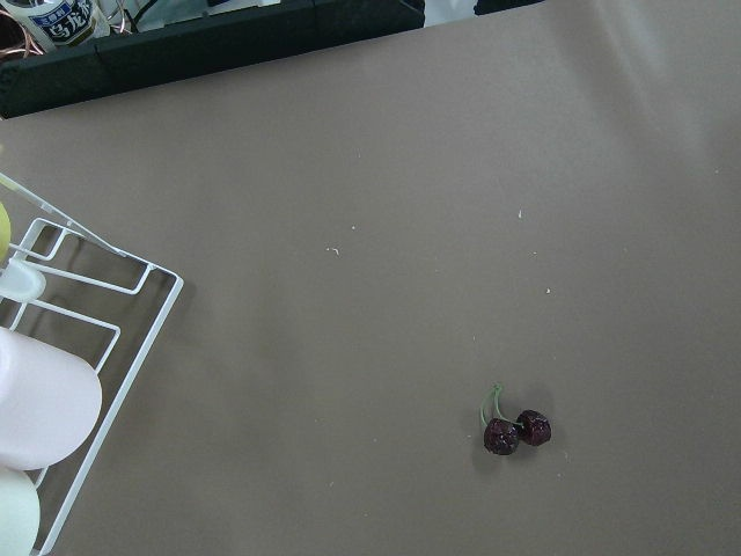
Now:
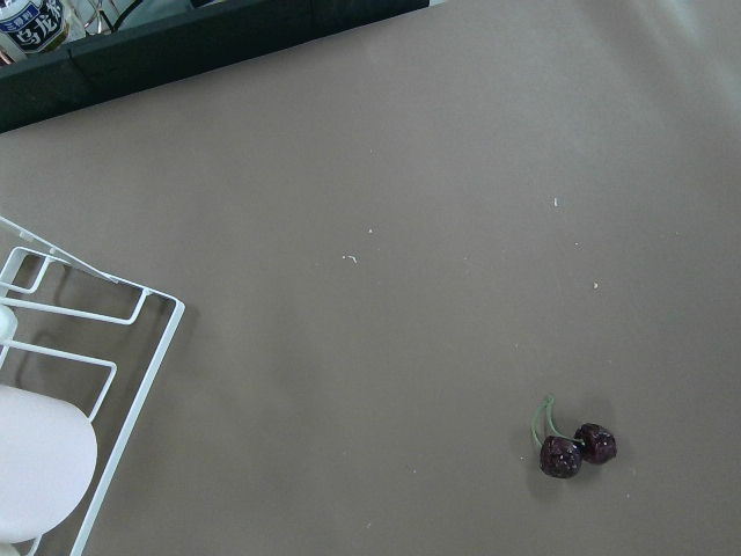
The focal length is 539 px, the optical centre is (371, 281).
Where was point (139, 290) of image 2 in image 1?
[144, 264]
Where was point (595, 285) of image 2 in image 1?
[548, 290]
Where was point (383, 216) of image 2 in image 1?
[366, 214]
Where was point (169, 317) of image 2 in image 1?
[169, 291]
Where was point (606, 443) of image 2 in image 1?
[541, 427]
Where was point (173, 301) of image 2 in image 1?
[173, 277]
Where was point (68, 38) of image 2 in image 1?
[94, 33]
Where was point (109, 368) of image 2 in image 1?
[114, 331]
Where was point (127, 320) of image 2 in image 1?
[132, 290]
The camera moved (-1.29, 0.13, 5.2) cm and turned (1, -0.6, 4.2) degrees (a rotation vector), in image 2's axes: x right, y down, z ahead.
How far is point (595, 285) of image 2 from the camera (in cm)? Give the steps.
In image 1: (548, 290)
Lens distortion: small
Without the rotation = (548, 290) rotated by (-1, 0.6, -4.2) degrees = (555, 286)
Disparity in x = 555 - 595 = -40 px
Pixels from centre = 555 - 371 = 184 px
Depth = (focal length * move right - pixels from centre * move ahead) / disparity = (539 * (-1.29) - 184 * 5.2) / (-40) = (-695.31 - 956.8) / (-40) = -1652.11 / (-40) = 41.3 cm
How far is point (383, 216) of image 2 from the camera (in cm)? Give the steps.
In image 1: (366, 214)
Lens distortion: small
Without the rotation = (366, 214) rotated by (-1, 0.6, -4.2) degrees = (367, 224)
Disparity in x = 367 - 383 = -16 px
Pixels from centre = 367 - 371 = -4 px
Depth = (focal length * move right - pixels from centre * move ahead) / disparity = (539 * (-1.29) - (-4) * 5.2) / (-16) = (-695.31 - (-20.8)) / (-16) = -674.51 / (-16) = 42.2 cm
